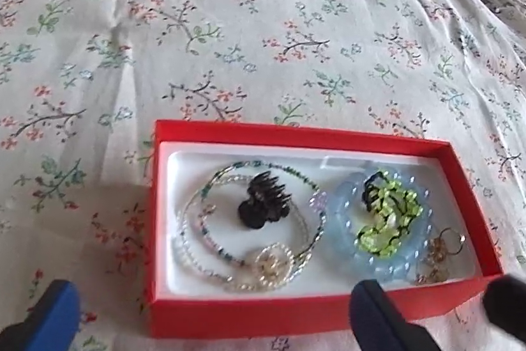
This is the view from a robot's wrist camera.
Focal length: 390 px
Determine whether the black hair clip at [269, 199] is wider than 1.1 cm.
Yes.

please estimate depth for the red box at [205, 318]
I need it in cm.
15.1 cm.

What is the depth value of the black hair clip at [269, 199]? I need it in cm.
17.7 cm.

